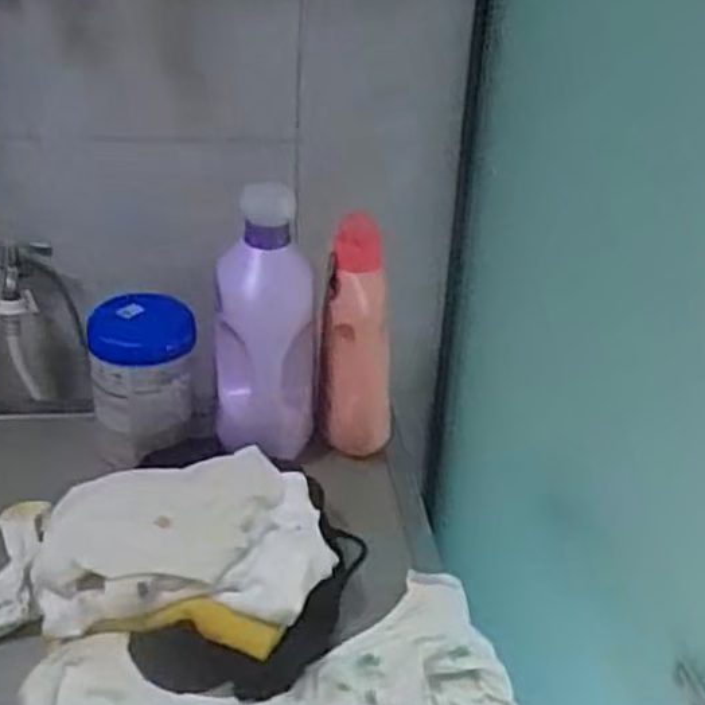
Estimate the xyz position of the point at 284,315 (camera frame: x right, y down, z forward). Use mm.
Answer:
(-81, -44, 1100)

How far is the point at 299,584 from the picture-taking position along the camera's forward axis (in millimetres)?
878

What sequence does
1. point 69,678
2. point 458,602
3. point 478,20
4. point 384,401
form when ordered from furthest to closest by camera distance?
1. point 384,401
2. point 478,20
3. point 458,602
4. point 69,678

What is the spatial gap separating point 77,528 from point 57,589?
0.258 ft

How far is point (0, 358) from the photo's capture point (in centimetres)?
122.2

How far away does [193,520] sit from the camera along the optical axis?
3.029 feet

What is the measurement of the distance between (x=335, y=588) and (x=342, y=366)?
0.297 m

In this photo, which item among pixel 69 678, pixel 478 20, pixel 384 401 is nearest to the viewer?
pixel 69 678

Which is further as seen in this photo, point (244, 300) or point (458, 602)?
point (244, 300)

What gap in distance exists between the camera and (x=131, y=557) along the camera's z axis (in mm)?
874

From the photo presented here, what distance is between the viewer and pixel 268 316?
3.603 ft

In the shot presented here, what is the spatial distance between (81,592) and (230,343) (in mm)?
347

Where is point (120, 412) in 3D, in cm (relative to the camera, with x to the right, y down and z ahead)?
(-28.5, 7.3, 113.4)

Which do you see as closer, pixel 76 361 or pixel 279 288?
pixel 279 288

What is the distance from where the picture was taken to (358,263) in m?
1.092

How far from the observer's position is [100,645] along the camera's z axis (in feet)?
2.836

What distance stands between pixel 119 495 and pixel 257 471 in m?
0.150

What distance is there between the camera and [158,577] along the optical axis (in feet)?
2.845

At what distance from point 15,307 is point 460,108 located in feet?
2.144

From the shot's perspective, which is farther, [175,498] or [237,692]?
[175,498]

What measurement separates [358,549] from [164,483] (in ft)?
0.746

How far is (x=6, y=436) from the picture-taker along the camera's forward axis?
122.3 centimetres

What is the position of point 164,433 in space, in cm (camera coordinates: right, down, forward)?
(-23.4, 10.1, 115.2)
